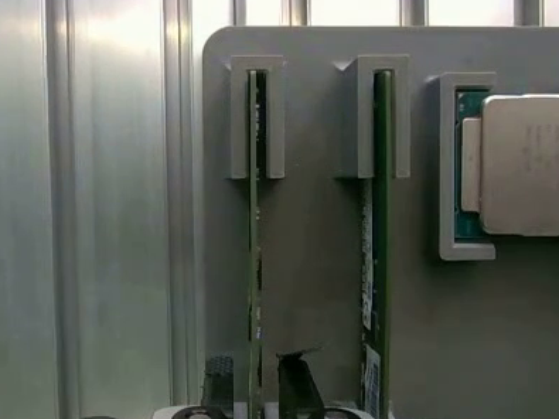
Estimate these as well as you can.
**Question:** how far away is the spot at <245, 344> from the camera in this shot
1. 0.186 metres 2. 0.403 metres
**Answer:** 1.

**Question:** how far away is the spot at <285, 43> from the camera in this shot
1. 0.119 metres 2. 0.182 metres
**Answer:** 2.

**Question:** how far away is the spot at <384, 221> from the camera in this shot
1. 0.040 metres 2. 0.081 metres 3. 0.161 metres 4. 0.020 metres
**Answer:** 3.

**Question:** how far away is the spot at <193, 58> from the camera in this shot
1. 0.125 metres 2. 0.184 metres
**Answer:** 2.

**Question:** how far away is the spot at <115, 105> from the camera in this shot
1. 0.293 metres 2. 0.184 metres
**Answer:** 2.

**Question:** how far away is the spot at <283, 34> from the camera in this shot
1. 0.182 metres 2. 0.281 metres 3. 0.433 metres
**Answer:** 1.

